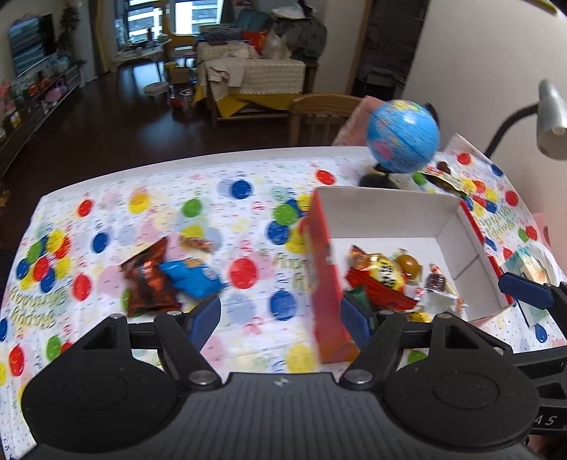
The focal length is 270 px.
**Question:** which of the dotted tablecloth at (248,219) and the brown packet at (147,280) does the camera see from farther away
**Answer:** the dotted tablecloth

